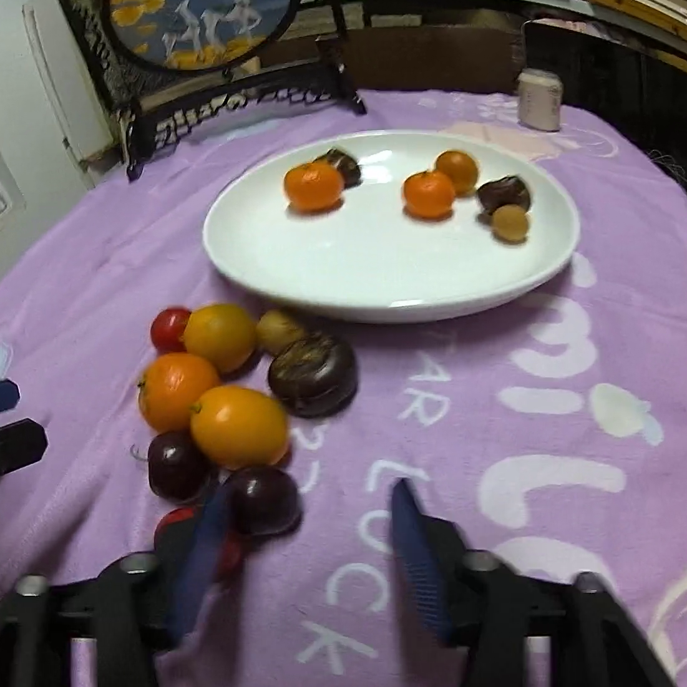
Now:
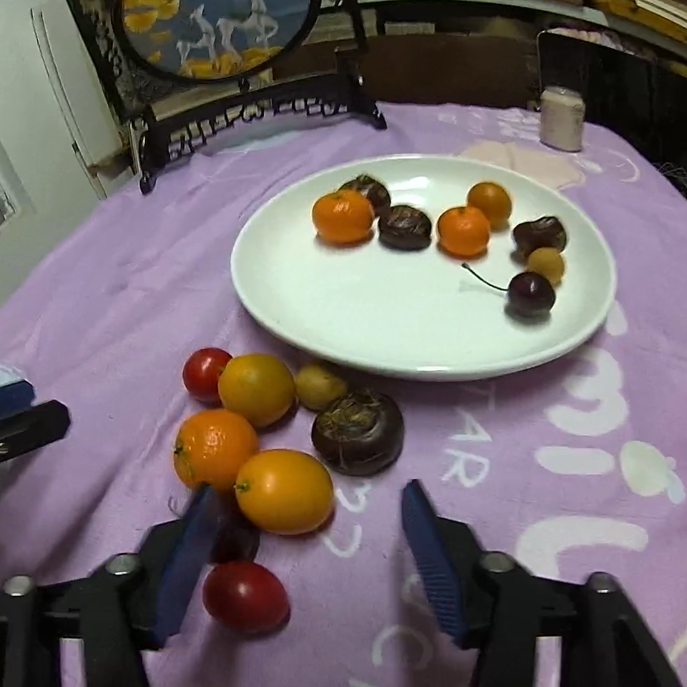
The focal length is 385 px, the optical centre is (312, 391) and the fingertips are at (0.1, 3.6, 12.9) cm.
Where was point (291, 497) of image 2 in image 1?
[244, 428]
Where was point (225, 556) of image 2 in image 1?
[180, 495]
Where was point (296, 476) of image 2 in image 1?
[250, 410]
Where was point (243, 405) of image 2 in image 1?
[205, 350]
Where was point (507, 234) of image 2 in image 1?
[473, 197]
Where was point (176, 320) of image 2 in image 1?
[152, 288]
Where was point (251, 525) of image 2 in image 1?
[204, 457]
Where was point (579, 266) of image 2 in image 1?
[542, 219]
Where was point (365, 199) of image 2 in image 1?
[335, 171]
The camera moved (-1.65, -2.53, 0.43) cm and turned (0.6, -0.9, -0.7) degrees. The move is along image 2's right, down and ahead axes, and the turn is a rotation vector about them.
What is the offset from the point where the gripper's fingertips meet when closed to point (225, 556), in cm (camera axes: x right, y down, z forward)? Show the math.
In image 1: (180, 495)
Lens distortion: too large to triangulate
Depth ≈ 14.4 cm
Right of the camera ≈ -3.5 cm
Down from the camera ≈ 6.7 cm
Offset = (right, down, depth) − fingertips = (-3.5, 6.7, 14.4) − (0.1, 3.6, 12.9) = (-3.6, 3.1, 1.5) cm
Would closing now pinch that exact spot? no
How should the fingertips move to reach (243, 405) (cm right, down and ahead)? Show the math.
In image 1: (205, 350)
Lens distortion: small
With the camera's turn undone = (205, 350) rotated by (-0.6, 0.9, 0.7) degrees = (212, 353)
Disparity in y = 353 − 405 = -52 px
Pixels from centre = 353 − 391 = -38 px
Depth = (focal length × move down − pixels from centre × move ahead) / disparity = (385 × (-2.53) − (-38) × 0.43) / (-52) = (-974.05 − (-16.34)) / (-52) = -957.71 / (-52) = 18.4 cm
Right of the camera = (x − centre x) × depth / focal length = (243 − 312) × 18.4 / 385 = -3.3 cm
Down from the camera = (y − centre y) × depth / focal length = (405 − 391) × 18.4 / 385 = 0.7 cm
Offset = (right, down, depth) − fingertips = (-3.3, 0.7, 18.4) − (0.1, 3.6, 12.9) = (-3.4, -2.9, 5.5) cm
Would closing now pinch that exact spot? no
